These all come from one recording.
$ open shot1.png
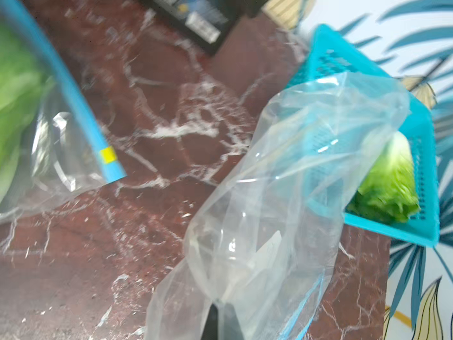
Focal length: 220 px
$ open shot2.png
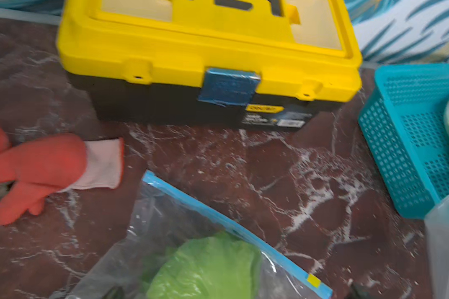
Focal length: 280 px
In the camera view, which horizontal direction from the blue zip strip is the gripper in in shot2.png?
Left.
